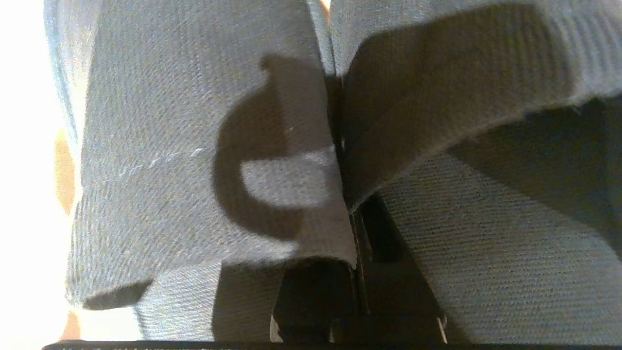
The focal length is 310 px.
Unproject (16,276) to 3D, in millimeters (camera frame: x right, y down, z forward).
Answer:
(-280, 95, 292)

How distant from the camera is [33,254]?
0.956ft

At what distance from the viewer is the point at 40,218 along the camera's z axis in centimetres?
28.9

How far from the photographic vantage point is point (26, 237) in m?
0.290

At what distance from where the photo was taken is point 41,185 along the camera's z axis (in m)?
0.287

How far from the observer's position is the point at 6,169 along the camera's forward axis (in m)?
0.285

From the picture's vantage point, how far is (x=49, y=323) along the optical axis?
11.75 inches

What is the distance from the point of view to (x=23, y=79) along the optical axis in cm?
27.4

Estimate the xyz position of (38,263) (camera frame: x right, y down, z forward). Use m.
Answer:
(-0.259, 0.083, 0.292)

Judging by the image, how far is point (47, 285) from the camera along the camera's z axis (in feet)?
0.950

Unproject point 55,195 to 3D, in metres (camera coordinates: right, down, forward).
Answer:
(-0.240, 0.018, 0.289)

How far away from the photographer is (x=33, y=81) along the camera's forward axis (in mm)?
274
